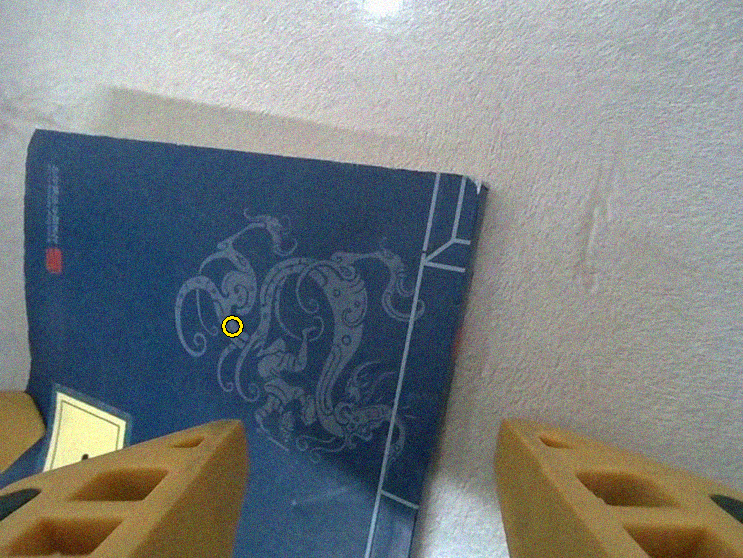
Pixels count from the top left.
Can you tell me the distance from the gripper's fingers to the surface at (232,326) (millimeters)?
45 mm.
